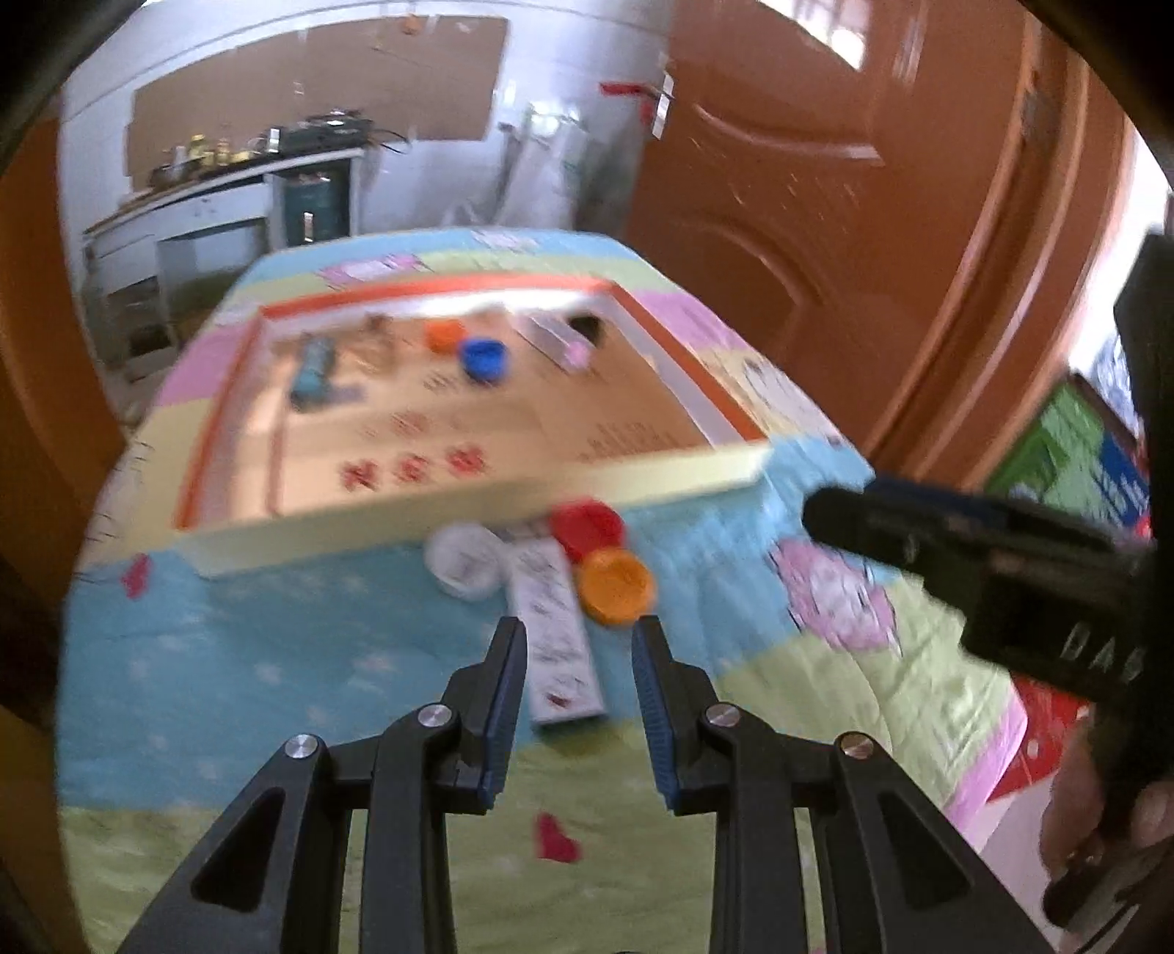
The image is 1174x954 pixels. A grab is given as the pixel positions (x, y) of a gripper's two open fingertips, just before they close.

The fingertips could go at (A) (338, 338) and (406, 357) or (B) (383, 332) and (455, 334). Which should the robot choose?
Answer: A

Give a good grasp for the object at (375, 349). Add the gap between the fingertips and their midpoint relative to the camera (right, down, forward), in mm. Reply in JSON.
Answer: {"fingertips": [[349, 340], [402, 336]], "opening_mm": 39, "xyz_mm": [-142, -119, 268]}

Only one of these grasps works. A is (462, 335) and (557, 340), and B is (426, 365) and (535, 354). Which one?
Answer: B

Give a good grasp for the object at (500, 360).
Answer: [[443, 359], [521, 364]]

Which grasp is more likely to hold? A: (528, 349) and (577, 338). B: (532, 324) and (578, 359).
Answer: A

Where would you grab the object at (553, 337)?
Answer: [[519, 315], [594, 371]]

